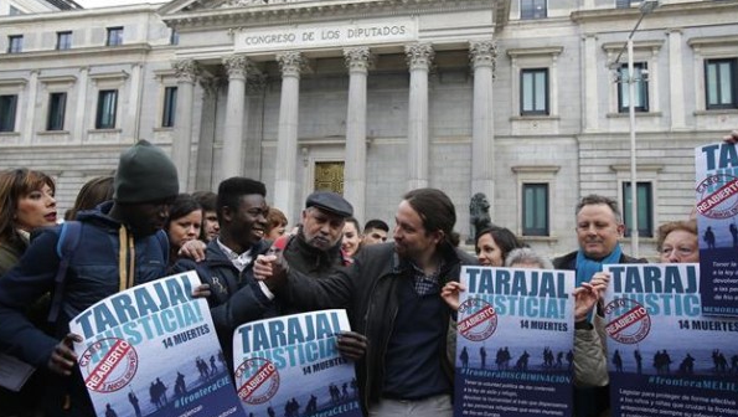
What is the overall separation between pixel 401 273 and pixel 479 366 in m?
0.74

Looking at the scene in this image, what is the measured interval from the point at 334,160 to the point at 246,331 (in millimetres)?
24816

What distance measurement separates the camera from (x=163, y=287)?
3.03 m

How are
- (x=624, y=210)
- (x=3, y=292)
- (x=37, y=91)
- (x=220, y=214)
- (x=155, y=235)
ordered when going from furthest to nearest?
(x=37, y=91), (x=624, y=210), (x=220, y=214), (x=155, y=235), (x=3, y=292)

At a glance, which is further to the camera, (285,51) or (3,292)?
(285,51)

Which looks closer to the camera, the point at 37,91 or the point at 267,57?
the point at 267,57

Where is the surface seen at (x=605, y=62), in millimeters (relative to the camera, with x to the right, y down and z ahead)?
(10640, -6549, 25281)

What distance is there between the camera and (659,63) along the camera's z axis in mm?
24825

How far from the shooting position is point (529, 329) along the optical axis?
3.40 meters

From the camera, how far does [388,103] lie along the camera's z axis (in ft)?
90.9

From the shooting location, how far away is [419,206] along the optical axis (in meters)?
3.57

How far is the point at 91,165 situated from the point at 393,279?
3212 centimetres

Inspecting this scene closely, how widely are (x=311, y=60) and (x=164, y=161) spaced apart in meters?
25.5

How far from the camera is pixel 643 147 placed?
81.0ft

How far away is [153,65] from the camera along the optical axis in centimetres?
3163

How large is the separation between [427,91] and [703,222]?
71.9 feet

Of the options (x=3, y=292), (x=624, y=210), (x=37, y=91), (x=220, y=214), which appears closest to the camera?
(x=3, y=292)

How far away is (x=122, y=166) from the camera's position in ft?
10.1

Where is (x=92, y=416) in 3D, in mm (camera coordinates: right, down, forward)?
(-1434, 1077, 2911)

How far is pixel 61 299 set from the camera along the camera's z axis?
9.64 feet

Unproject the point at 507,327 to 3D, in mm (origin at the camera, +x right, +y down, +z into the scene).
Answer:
(844, 720, 3426)

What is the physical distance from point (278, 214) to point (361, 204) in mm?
16338
